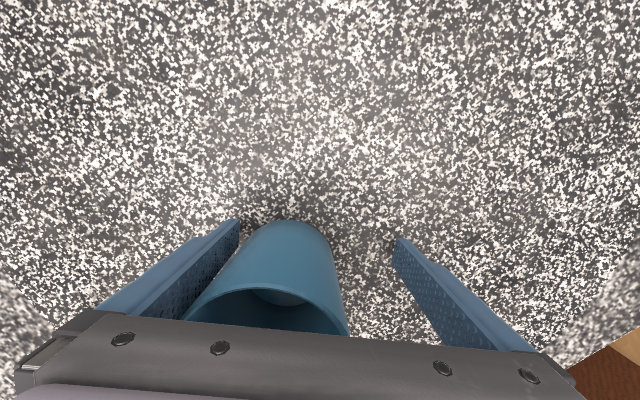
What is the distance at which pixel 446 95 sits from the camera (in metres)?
0.196

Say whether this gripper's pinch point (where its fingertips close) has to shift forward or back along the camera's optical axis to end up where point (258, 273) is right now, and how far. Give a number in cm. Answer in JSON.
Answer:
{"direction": "back", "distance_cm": 9.0}

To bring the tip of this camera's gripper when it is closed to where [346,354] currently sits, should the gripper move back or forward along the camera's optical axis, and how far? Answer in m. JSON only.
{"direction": "back", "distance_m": 0.139}

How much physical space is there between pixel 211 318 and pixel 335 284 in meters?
0.081

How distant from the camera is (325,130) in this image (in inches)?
7.90

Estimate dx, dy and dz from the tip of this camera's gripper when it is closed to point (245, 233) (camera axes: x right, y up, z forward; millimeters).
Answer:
(-64, 5, 12)

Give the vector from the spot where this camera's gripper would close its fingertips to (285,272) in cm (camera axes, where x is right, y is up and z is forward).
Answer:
(-1.5, 0.0, -8.6)

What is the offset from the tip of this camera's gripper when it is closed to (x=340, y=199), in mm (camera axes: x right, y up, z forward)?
(20, 36, 7)

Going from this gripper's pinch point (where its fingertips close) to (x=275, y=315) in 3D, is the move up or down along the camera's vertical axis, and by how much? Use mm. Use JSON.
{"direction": "down", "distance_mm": 63}

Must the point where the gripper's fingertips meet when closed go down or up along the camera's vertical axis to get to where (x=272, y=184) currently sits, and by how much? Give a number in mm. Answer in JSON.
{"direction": "up", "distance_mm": 48}

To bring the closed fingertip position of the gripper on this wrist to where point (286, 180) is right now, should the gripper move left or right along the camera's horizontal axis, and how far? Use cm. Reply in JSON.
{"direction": "left", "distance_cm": 2.6}

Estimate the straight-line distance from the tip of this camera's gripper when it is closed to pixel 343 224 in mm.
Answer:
29

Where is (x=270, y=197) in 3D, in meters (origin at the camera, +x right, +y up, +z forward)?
(-0.042, 0.002, 0.211)

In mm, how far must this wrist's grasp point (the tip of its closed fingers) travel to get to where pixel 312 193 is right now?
41

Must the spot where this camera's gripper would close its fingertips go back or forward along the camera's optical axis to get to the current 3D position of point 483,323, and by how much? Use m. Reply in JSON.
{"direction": "back", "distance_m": 0.101}

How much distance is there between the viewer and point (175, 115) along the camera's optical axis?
0.196 metres

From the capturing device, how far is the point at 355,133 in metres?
0.201

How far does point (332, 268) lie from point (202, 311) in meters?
0.082

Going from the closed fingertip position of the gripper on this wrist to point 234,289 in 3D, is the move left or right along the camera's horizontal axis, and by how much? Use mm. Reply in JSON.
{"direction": "left", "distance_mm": 35}

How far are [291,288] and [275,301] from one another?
12.8 cm
